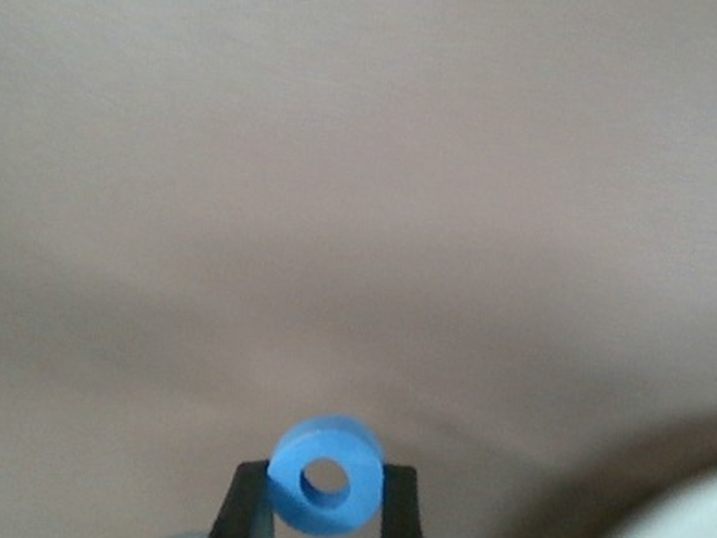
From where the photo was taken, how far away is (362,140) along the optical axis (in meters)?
0.219

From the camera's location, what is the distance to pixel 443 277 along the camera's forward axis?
0.747 ft

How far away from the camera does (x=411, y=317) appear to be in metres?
0.231

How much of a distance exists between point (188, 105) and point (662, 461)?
0.194 m

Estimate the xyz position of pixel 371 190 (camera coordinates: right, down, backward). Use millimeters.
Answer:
(4, -25, -222)

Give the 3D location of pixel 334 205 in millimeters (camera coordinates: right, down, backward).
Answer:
(-7, -20, -223)

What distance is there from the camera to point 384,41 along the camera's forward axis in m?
0.213

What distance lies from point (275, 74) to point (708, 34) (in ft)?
0.435

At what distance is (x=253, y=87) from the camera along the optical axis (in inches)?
8.49

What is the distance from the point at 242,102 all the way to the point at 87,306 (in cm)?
8.2

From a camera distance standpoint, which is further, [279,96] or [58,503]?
[58,503]

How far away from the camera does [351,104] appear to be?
0.217m

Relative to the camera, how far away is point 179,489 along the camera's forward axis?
0.243 meters

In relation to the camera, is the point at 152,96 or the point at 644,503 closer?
the point at 152,96

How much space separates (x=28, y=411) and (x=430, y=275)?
139mm

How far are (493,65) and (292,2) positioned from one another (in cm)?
6.3

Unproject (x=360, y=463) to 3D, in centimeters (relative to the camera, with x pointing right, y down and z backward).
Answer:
(0.0, 4.1, -15.2)

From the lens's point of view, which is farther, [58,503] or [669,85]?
[58,503]

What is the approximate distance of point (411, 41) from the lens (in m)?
0.213

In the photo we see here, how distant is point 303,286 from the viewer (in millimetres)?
228

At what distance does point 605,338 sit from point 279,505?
12.8 cm
